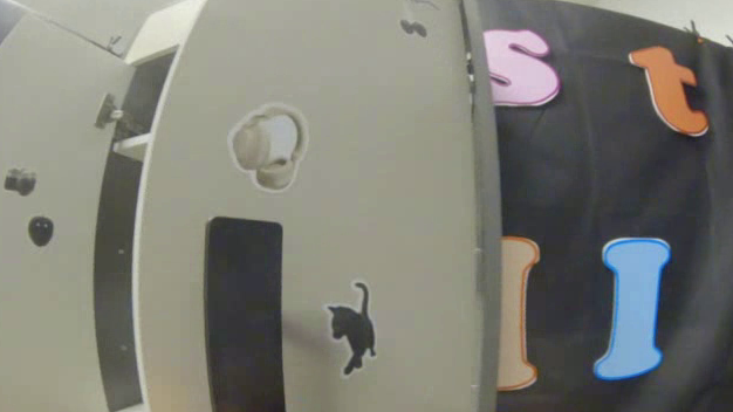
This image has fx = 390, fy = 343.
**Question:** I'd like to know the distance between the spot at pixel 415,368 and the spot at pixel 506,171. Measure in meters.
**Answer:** approx 0.523 m

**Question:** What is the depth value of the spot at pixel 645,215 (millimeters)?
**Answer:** 590 mm or so.

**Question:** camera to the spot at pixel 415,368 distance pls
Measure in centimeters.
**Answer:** The camera is 25.1 cm from the spot at pixel 415,368.

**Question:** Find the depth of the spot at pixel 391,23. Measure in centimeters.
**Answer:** Around 29.7 cm.

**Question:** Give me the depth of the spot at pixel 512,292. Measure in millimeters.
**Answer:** The spot at pixel 512,292 sits about 623 mm away.

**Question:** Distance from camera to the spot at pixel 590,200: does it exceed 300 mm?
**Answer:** yes

